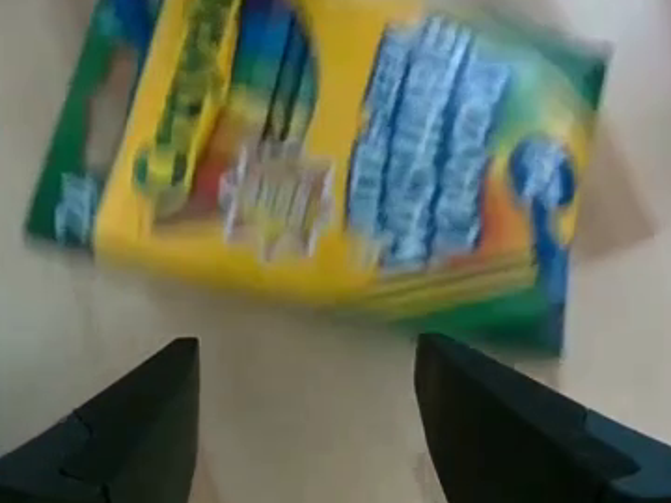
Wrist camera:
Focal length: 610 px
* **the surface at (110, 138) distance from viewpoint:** 0.14 meters
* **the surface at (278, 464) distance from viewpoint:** 0.14 meters
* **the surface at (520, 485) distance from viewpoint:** 0.08 meters
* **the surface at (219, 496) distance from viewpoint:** 0.13 meters
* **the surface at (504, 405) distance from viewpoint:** 0.08 meters
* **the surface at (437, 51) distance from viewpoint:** 0.14 meters
